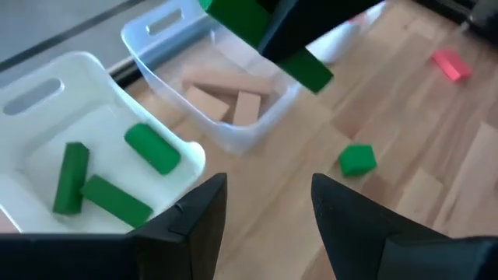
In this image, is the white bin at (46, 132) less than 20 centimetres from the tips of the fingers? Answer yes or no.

no

